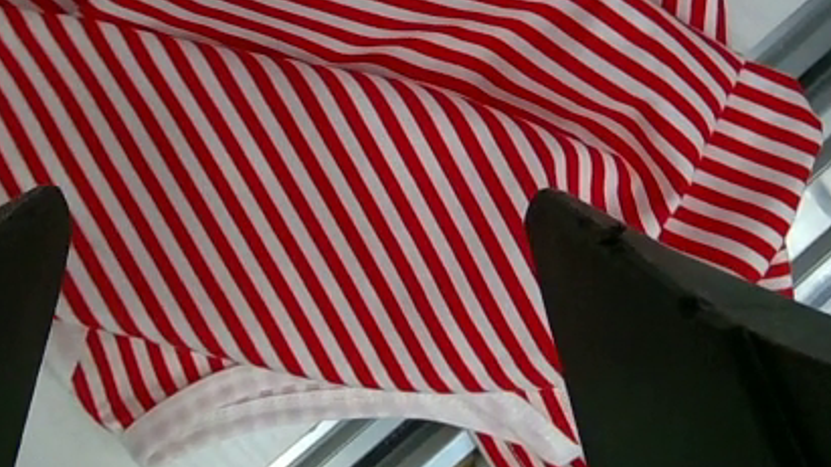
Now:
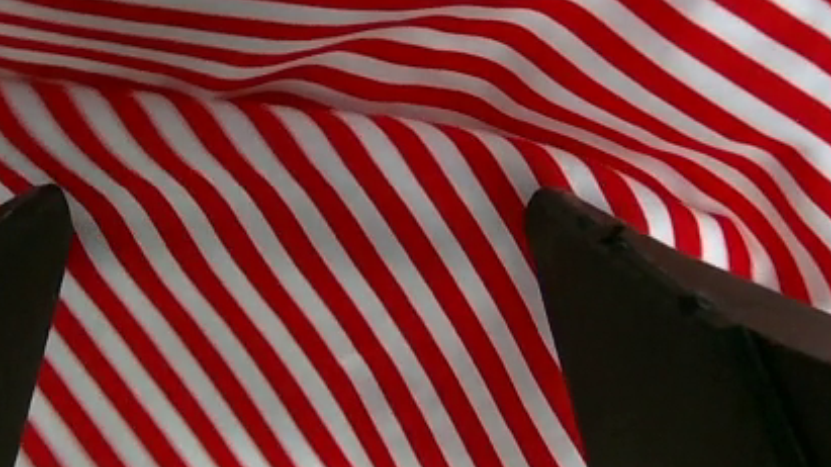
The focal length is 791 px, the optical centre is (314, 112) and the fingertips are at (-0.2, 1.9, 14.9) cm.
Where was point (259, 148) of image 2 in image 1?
[358, 100]
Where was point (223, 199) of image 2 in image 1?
[333, 128]
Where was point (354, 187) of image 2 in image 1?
[410, 125]
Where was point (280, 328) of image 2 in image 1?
[362, 210]
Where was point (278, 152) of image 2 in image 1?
[368, 103]
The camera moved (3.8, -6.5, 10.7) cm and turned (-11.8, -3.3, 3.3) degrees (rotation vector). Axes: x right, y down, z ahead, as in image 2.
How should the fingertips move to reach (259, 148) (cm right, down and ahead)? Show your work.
Match in image 1: (358, 100)
Lens distortion: small
Corrected for the turn = (358, 100) rotated by (11.8, 3.3, -3.3) degrees = (400, -70)
Shift in y = -70 - 148 = -218 px
Pixels from centre = -70 - 112 = -182 px
Depth = (focal length * move down - pixels from centre * move ahead) / shift = (791 * (-6.5) - (-182) * 10.7) / (-218) = (-5141.5 - (-1947.4)) / (-218) = -3194.1 / (-218) = 14.7 cm
Right of the camera = (x - centre x) * depth / focal length = (259 - 314) * 14.7 / 791 = -1.0 cm
Down from the camera = (y - centre y) * depth / focal length = (148 - 112) * 14.7 / 791 = 0.7 cm
From the fingertips = (right, down, depth) - fingertips = (-1.0, 0.7, 14.7) - (-0.2, 1.9, 14.9) = (-0.8, -1.2, -0.2) cm
Is that point where the fingertips would close? maybe
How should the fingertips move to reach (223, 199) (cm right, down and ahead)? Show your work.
Match in image 1: (333, 128)
Lens distortion: small
Corrected for the turn = (333, 128) rotated by (11.8, 3.3, -3.3) degrees = (376, -39)
Shift in y = -39 - 199 = -238 px
Pixels from centre = -39 - 112 = -151 px
Depth = (focal length * move down - pixels from centre * move ahead) / shift = (791 * (-6.5) - (-151) * 10.7) / (-238) = (-5141.5 - (-1615.7)) / (-238) = -3525.8 / (-238) = 14.8 cm
Right of the camera = (x - centre x) * depth / focal length = (223 - 314) * 14.8 / 791 = -1.7 cm
Down from the camera = (y - centre y) * depth / focal length = (199 - 112) * 14.8 / 791 = 1.6 cm
From the fingertips = (right, down, depth) - fingertips = (-1.7, 1.6, 14.8) - (-0.2, 1.9, 14.9) = (-1.5, -0.3, -0.1) cm
Is that point where the fingertips would close? yes
